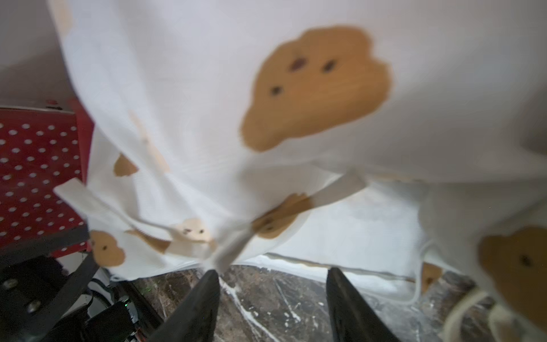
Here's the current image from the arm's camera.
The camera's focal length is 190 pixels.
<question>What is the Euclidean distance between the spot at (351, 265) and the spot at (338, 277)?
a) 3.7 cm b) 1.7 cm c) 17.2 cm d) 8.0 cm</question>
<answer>d) 8.0 cm</answer>
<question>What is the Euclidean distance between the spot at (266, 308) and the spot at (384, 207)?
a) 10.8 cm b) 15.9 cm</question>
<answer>b) 15.9 cm</answer>
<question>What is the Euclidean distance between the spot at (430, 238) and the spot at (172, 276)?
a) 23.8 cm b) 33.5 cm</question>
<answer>b) 33.5 cm</answer>
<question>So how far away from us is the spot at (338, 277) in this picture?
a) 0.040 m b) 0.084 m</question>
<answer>b) 0.084 m</answer>
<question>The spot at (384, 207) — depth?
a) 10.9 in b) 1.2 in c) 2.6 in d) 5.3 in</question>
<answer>d) 5.3 in</answer>
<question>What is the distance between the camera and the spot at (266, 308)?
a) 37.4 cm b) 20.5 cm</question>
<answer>b) 20.5 cm</answer>
